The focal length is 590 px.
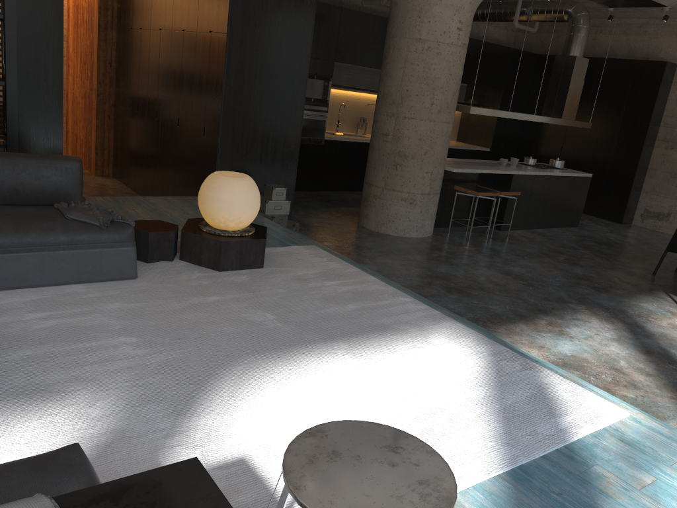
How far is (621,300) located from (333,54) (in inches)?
230

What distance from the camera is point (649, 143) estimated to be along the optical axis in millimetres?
10982

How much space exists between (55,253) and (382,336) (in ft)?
6.58

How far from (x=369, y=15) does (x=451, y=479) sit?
942 centimetres

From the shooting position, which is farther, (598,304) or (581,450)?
(598,304)

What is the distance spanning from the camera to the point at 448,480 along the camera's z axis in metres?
1.51

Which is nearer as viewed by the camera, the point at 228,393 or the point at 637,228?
the point at 228,393

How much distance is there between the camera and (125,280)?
12.4 ft

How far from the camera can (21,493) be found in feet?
4.56

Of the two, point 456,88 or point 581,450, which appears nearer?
point 581,450

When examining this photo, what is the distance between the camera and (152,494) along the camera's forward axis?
1435mm

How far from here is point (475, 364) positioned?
3304 mm

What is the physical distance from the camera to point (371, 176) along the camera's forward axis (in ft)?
26.1

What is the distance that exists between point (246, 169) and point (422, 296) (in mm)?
2442

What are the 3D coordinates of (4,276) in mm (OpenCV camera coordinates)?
(-1910, 131, 3358)

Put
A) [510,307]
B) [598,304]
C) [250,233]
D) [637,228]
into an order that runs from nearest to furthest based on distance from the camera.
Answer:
[250,233] → [510,307] → [598,304] → [637,228]

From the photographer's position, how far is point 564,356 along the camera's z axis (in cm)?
474

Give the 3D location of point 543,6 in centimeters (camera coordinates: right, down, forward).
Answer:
(342, -413, 981)

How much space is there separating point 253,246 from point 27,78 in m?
2.46

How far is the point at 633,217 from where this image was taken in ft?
37.7

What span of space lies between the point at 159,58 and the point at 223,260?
13.6 ft

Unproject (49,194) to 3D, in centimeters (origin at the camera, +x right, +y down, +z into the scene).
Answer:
(-191, -39, 387)

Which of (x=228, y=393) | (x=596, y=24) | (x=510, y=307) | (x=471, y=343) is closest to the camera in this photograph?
(x=228, y=393)
